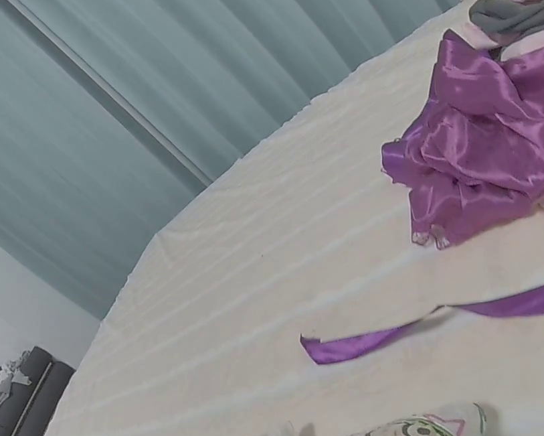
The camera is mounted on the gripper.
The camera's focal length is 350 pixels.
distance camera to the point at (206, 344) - 40.9 centimetres
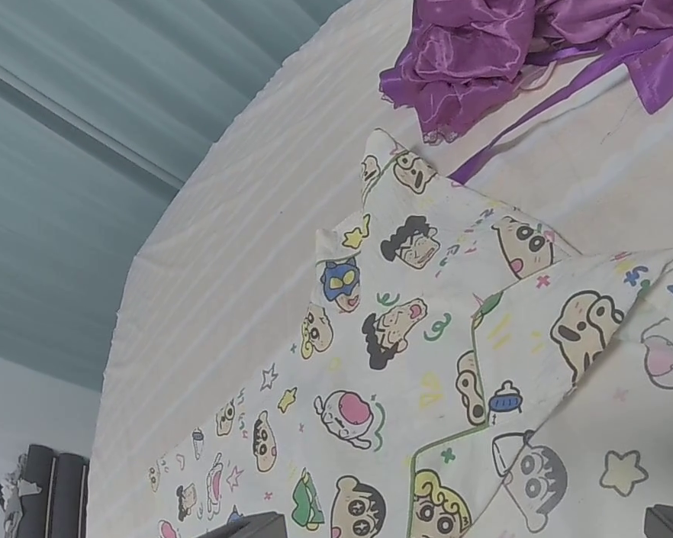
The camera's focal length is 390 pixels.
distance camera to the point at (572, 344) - 16.2 centimetres
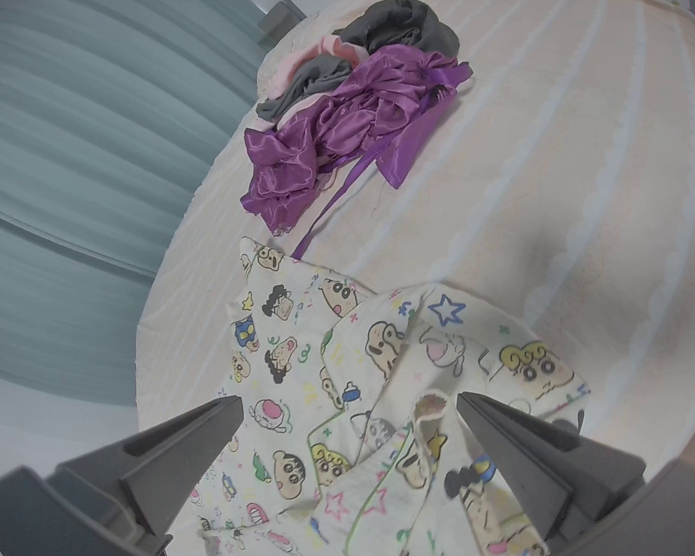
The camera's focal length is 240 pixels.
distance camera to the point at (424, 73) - 21.3 centimetres
